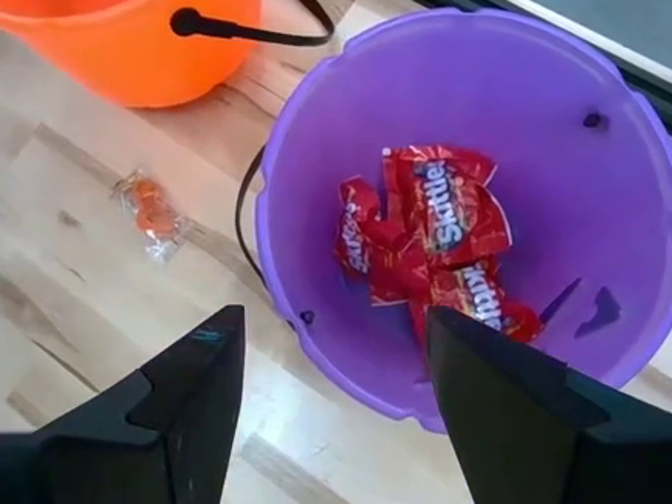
Input: Please report the distance between the lens and the spot at pixel (208, 208).
[1] 1351 mm
[2] 350 mm
[3] 687 mm
Output: 2
Input: Please report the distance between the lens and the spot at pixel (638, 272).
[1] 450 mm
[2] 224 mm
Output: 2
Input: Please report the distance between the lens and the spot at pixel (379, 303).
[1] 151 mm
[2] 324 mm
Output: 2
Input: Please report the distance between the lens and the spot at pixel (331, 343).
[1] 607 mm
[2] 132 mm
[3] 365 mm
[4] 220 mm
Output: 4
